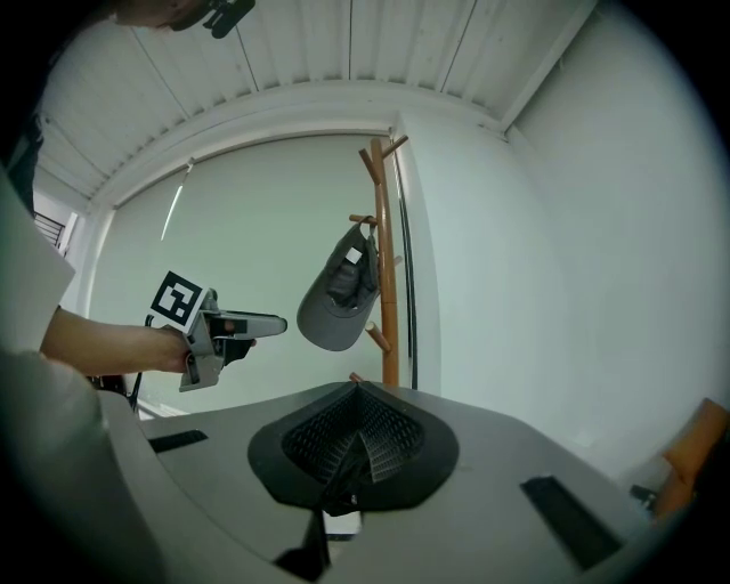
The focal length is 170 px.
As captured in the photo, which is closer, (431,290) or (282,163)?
(431,290)

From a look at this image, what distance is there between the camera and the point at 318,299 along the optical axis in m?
0.337

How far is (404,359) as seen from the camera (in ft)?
2.659

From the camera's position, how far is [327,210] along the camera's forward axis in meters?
0.865

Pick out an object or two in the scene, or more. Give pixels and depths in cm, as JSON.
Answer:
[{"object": "cap", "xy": [340, 303], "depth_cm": 35.4}]

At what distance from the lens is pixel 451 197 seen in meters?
0.696

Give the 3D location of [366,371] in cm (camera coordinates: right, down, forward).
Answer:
(0.4, 37.7, 78.8)

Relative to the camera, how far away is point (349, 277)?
363 millimetres

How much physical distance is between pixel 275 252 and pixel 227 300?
0.359 m

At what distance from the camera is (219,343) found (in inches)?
8.15

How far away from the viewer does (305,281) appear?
809mm

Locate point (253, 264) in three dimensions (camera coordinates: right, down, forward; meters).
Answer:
(-0.579, -0.151, 0.792)

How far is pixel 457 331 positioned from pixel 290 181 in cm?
116.1

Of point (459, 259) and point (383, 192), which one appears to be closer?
point (383, 192)

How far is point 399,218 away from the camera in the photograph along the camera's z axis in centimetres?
89.8

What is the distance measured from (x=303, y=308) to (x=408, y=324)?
0.624 m

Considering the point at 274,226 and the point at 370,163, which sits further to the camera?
the point at 274,226

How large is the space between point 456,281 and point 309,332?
1.885 feet
